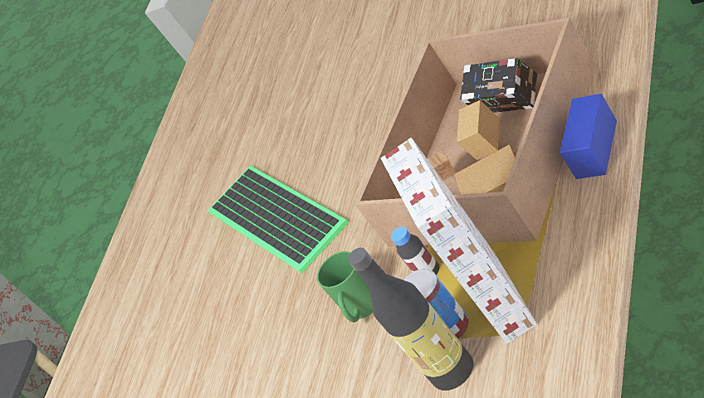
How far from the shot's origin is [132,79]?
15.499 ft

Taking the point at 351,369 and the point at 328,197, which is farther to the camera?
the point at 328,197

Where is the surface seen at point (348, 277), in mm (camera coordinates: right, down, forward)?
(-6, 131, 2099)

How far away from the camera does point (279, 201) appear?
8.099 feet

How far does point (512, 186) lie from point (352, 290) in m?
0.327

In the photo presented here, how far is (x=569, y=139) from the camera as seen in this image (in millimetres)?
2073

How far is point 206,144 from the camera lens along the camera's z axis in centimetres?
277.6

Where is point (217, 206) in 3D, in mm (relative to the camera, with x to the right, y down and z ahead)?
(-276, 16, 2568)

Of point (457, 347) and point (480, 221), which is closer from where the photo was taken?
point (457, 347)

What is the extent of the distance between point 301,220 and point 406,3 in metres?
0.613

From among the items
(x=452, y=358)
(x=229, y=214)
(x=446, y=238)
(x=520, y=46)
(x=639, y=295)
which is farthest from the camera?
(x=639, y=295)

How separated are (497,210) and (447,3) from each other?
0.750 metres

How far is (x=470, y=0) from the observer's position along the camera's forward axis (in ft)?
8.562

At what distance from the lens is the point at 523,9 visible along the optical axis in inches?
98.17

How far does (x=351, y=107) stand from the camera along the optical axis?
101.61 inches

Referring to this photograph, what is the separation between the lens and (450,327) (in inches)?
78.20

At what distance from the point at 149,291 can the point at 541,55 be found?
2.984 feet
